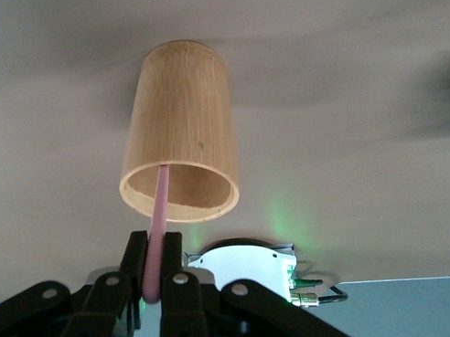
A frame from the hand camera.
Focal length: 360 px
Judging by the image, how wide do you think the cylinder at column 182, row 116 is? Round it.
About 8 centimeters across.

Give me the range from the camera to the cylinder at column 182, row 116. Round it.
About 24 centimeters from the camera.

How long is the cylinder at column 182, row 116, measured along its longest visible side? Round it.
Looks like 15 centimeters.

